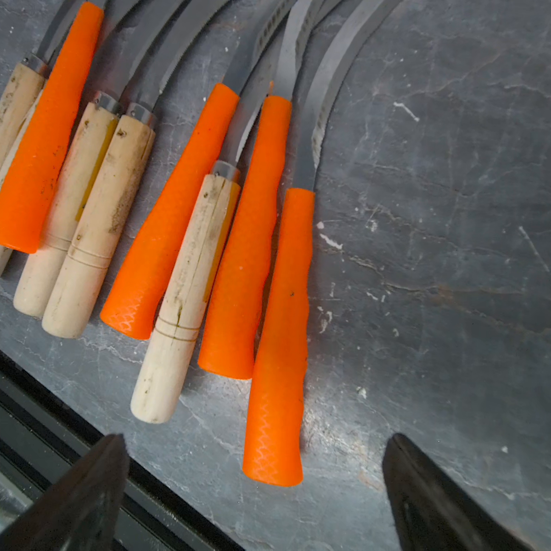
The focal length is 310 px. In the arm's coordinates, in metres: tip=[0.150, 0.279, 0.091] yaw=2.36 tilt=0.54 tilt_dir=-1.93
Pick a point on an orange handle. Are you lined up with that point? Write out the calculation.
Orange handle: at (15, 222)
Spot straight below the gripper: (289, 384)
Gap right in the picture ≈ -0.147 m
Gap up in the picture ≈ 0.078 m
Picture right, in the arm's axes = (cos(yaw), sin(yaw)) = (cos(2.36), sin(2.36)) = (-0.710, 0.704)
Picture up, in the arm's axes = (-sin(yaw), cos(yaw)) = (-0.704, -0.710)
Move = gap right × picture right + gap up × picture up = -0.147 × (-0.710, 0.704) + 0.078 × (-0.704, -0.710) = (0.049, -0.159) m
Goal = tip + move = (0.150, 0.279) + (0.049, -0.159) = (0.199, 0.120) m
Distance to move = √(0.049² + (-0.159)²) = 0.166 m
Lined up (within 0.02 m)? 0.166 ≥ 0.02, so no
